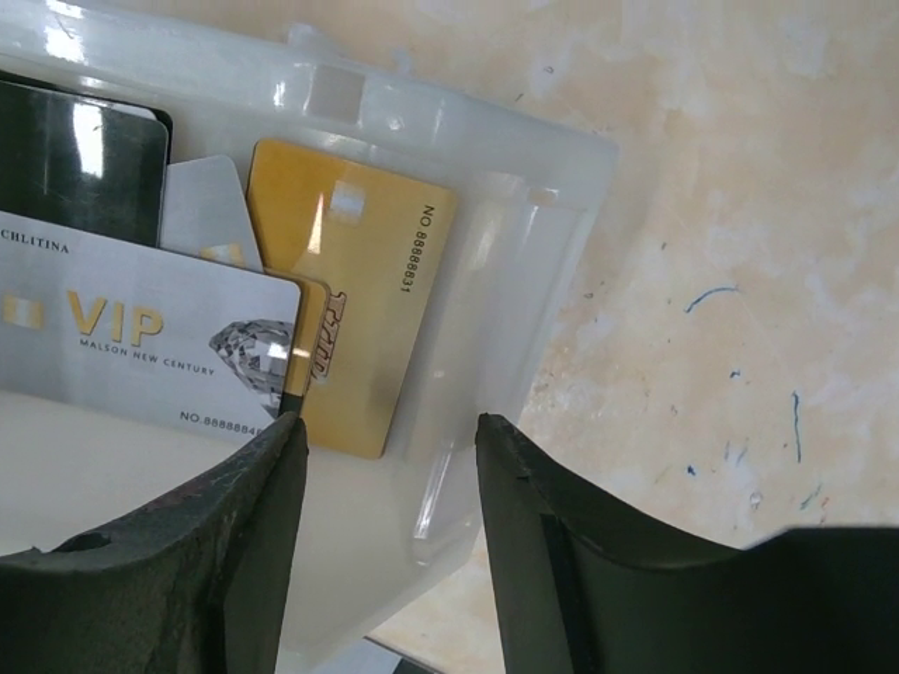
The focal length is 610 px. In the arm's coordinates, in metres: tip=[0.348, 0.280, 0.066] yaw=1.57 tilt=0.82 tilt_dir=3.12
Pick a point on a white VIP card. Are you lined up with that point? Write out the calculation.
White VIP card: pixel (142, 333)
Spot straight below the gripper: (391, 402)
Error right in the picture ≈ -0.070 m
Error up in the picture ≈ 0.021 m
Picture right, in the arm's axes = (cos(yaw), sin(yaw)) = (cos(1.57), sin(1.57)) = (0.001, 1.000)
Picture up, in the arm's axes = (-sin(yaw), cos(yaw)) = (-1.000, 0.001)
Move = error right * picture right + error up * picture up = -0.070 * (0.001, 1.000) + 0.021 * (-1.000, 0.001) = (-0.021, -0.070) m
Goal = tip + move = (0.348, 0.280) + (-0.021, -0.070) = (0.327, 0.210) m
Distance to move = sqrt((-0.021)^2 + (-0.070)^2) = 0.073 m
Lined up (within 0.02 m)? 0.073 >= 0.02, so no
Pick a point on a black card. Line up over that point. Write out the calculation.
Black card: pixel (59, 155)
Spot straight below the gripper: (391, 402)
Error right in the picture ≈ -0.086 m
Error up in the picture ≈ 0.068 m
Picture right, in the arm's axes = (cos(yaw), sin(yaw)) = (cos(1.57), sin(1.57)) = (0.001, 1.000)
Picture up, in the arm's axes = (-sin(yaw), cos(yaw)) = (-1.000, 0.001)
Move = error right * picture right + error up * picture up = -0.086 * (0.001, 1.000) + 0.068 * (-1.000, 0.001) = (-0.068, -0.086) m
Goal = tip + move = (0.348, 0.280) + (-0.068, -0.086) = (0.280, 0.194) m
Distance to move = sqrt((-0.068)^2 + (-0.086)^2) = 0.110 m
Lined up already (within 0.02 m)? 0.110 >= 0.02, so no
